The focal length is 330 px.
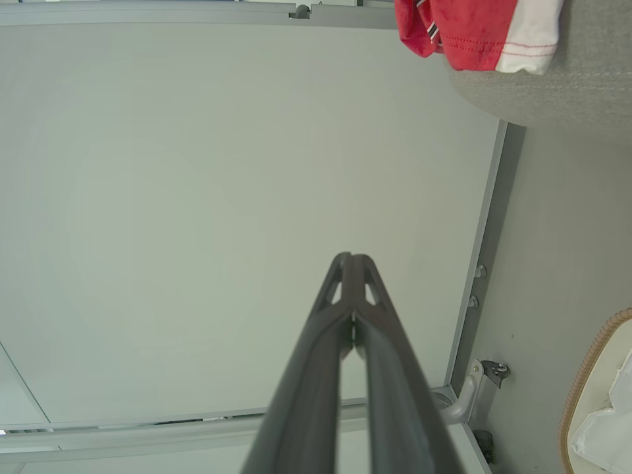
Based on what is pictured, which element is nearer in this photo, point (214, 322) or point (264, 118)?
point (264, 118)

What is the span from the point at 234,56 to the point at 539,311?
797mm

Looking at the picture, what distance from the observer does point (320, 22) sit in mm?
588

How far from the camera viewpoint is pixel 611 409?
349mm

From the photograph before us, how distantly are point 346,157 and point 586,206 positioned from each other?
458 mm

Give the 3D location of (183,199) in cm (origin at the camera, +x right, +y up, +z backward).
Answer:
(-27.3, 7.8, -69.8)

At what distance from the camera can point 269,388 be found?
89.6 centimetres

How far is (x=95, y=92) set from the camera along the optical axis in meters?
0.618

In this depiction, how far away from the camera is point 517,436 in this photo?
2.262 ft

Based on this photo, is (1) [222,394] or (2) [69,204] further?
(1) [222,394]

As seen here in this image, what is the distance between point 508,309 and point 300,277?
0.527 metres

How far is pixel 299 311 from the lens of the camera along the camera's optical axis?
807mm

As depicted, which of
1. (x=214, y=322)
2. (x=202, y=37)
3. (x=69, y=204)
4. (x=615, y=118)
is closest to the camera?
(x=615, y=118)

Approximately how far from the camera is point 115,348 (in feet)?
2.734

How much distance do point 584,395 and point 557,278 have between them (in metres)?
0.317

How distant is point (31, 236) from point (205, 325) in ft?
1.331

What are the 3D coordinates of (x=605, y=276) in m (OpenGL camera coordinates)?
(0.490, -0.066, -0.492)

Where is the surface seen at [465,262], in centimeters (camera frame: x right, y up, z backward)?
(37.2, -6.2, -76.8)

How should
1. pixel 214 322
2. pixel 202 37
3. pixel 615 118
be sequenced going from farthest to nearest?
pixel 214 322 → pixel 202 37 → pixel 615 118

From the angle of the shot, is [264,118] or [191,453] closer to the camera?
[264,118]

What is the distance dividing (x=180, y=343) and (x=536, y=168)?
94.7 centimetres

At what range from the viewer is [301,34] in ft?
1.954

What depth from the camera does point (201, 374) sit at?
0.873m
